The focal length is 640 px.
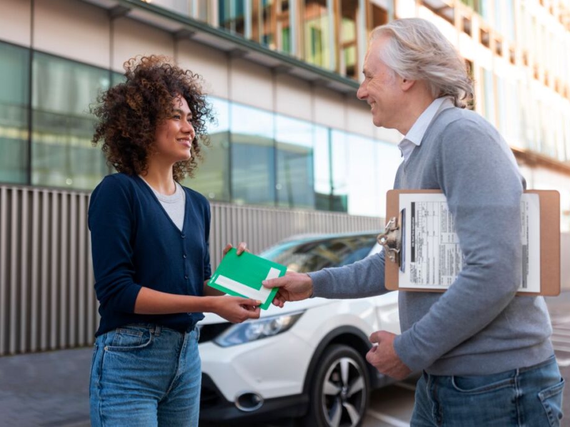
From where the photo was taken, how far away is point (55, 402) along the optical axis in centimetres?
621

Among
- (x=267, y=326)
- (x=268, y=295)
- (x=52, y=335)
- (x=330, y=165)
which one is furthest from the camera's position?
(x=330, y=165)

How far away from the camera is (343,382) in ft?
15.9

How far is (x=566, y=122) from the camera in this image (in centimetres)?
3186

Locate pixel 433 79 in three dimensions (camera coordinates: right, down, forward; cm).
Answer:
(44, -39, 187)

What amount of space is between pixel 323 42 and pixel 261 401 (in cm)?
1265

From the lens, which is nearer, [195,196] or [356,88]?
[195,196]

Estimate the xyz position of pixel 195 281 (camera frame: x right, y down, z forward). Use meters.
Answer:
(-0.34, 0.26, 2.44)

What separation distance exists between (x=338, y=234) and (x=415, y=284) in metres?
4.46

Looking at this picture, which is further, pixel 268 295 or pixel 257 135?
pixel 257 135

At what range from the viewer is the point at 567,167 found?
30197 mm

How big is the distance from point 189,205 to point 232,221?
10131 mm

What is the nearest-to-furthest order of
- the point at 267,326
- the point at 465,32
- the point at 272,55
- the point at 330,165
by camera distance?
the point at 267,326, the point at 272,55, the point at 330,165, the point at 465,32

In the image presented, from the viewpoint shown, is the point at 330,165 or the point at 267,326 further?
the point at 330,165

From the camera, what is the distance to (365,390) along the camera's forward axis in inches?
198

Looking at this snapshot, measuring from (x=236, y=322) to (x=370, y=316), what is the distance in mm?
3091

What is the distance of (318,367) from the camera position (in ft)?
15.3

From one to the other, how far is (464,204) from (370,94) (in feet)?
1.72

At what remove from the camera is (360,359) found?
5.01 m

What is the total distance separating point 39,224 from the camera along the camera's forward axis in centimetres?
933

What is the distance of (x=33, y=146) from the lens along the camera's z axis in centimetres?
942

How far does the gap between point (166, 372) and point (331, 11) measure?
15021 mm

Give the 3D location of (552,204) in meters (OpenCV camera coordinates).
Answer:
(0.71, -0.02, 1.70)
